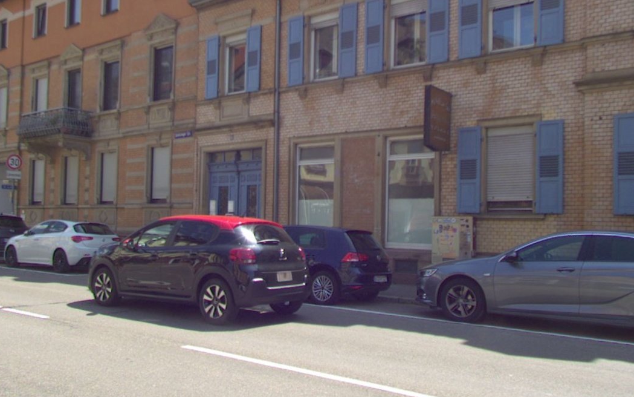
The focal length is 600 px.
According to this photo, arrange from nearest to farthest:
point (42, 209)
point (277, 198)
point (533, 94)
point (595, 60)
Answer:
point (595, 60) → point (533, 94) → point (277, 198) → point (42, 209)

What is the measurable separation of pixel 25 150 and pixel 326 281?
1852cm

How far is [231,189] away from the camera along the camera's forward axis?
58.2 ft

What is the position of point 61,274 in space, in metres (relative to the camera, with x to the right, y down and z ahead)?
(-6.64, 1.92, 15.34)

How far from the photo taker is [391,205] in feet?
47.9

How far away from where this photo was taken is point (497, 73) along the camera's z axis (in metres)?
13.1

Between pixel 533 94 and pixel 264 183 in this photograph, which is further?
pixel 264 183

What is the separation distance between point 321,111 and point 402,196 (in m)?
2.99

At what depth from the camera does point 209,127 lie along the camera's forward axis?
58.0 ft

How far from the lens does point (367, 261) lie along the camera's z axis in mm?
11057

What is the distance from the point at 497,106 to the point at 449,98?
1064 millimetres

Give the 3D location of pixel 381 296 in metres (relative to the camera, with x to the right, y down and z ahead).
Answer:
(1.27, 1.90, 12.12)

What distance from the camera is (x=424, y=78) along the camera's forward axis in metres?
14.1

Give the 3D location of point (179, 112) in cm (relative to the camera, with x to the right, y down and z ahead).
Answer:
(-436, -263, 1882)

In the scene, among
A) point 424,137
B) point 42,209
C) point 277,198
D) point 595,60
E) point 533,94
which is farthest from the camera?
point 42,209

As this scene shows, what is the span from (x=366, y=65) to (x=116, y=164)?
10.3 metres

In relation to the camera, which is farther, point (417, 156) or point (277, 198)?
point (277, 198)

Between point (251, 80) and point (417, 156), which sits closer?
point (417, 156)

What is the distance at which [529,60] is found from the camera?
1268 cm

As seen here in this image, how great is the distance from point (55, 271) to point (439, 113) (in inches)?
419

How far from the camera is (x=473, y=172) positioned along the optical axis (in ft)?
43.3

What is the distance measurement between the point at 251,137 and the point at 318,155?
225 cm

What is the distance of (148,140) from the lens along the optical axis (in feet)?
64.4
